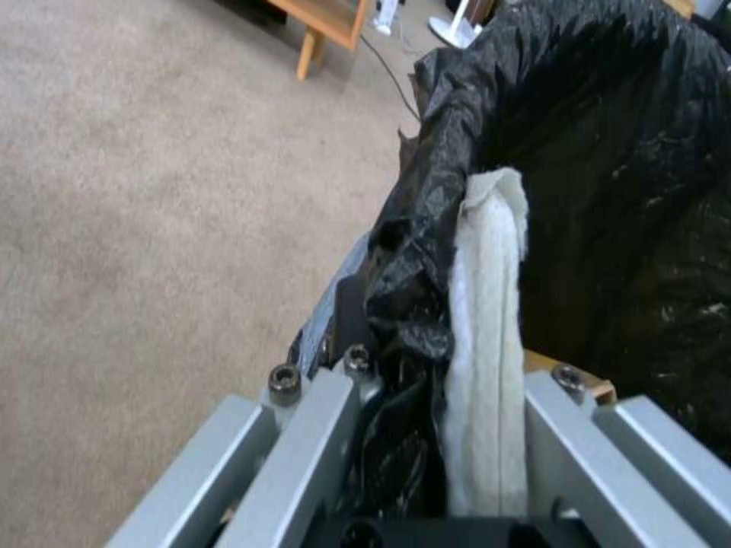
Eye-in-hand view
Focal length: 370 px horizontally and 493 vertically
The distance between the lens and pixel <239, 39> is 124 centimeters.
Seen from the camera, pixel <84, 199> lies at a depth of 66 centimeters.
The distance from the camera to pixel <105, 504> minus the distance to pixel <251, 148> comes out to -50 centimeters.
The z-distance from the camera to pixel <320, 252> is 82 centimeters.
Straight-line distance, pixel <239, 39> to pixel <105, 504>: 113 centimeters.
